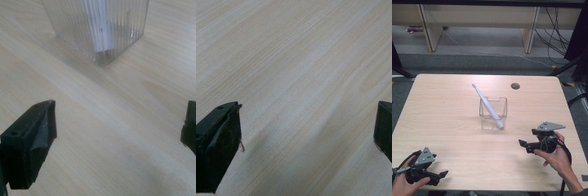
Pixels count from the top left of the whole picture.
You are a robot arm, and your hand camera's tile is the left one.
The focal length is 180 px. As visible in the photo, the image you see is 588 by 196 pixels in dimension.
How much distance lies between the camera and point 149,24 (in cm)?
24.7

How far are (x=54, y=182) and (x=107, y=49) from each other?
0.140 metres

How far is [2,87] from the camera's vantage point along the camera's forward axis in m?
0.213

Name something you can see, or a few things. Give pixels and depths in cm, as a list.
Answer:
- white toothbrush (102, 20): 16.3 cm

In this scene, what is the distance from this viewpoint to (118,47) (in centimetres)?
20.7

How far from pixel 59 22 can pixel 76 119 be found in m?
0.122

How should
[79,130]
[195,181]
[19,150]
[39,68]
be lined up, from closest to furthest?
1. [19,150]
2. [195,181]
3. [79,130]
4. [39,68]

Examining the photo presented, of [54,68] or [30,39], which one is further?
[30,39]

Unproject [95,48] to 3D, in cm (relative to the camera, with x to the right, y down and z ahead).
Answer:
(-0.2, -5.5, 19.8)

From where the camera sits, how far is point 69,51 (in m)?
0.234

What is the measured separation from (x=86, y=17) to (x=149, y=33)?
0.106m

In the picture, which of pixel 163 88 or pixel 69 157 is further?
pixel 163 88

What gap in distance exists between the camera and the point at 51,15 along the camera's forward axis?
219 millimetres

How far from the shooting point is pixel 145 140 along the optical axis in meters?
0.159

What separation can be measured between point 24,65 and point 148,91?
157mm

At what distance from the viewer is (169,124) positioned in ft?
0.538

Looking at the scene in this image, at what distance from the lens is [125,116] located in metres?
0.174

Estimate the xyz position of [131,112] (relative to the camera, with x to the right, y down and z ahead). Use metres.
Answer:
(0.033, 0.014, 0.176)
